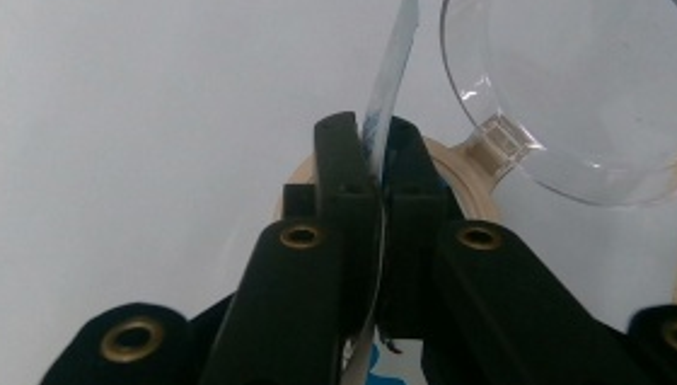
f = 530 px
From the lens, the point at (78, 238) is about 278 mm away.
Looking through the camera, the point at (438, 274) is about 78 mm away.
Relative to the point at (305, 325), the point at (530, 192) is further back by 219 mm.
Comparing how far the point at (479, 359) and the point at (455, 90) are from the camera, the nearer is the point at (479, 359).
